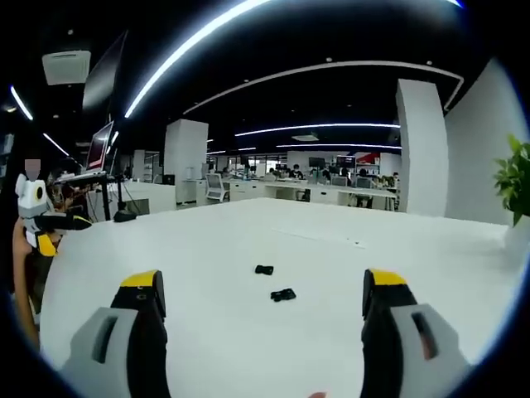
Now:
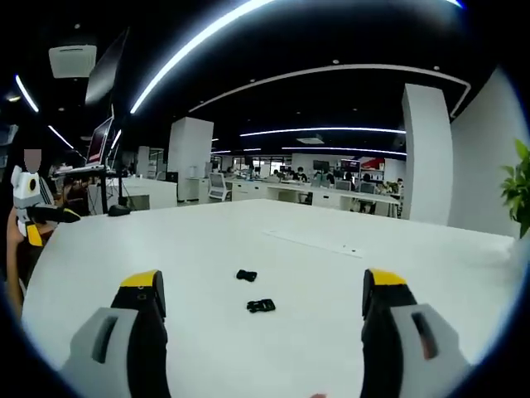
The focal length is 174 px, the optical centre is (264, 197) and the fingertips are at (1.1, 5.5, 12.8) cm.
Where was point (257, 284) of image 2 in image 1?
[272, 278]
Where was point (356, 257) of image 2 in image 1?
[360, 248]
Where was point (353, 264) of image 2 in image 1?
[357, 255]
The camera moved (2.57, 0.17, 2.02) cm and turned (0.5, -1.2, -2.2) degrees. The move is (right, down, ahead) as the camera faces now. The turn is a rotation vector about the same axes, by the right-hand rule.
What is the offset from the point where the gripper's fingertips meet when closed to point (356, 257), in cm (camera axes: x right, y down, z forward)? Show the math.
In image 1: (360, 248)
Lens distortion: too large to triangulate
Depth ≈ 31.3 cm
Right of the camera ≈ 19.3 cm
Down from the camera ≈ 12.6 cm
From the fingertips = (right, down, depth) − fingertips = (19.3, 12.6, 31.3) − (1.1, 5.5, 12.8) = (18.2, 7.1, 18.5) cm
Between the fingers? no
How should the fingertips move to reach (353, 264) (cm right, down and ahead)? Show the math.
In image 1: (357, 255)
Lens distortion: too large to triangulate
Depth ≈ 28.3 cm
Right of the camera ≈ 17.0 cm
Down from the camera ≈ 12.9 cm
From the fingertips = (right, down, depth) − fingertips = (17.0, 12.9, 28.3) − (1.1, 5.5, 12.8) = (15.9, 7.4, 15.5) cm
Between the fingers? no
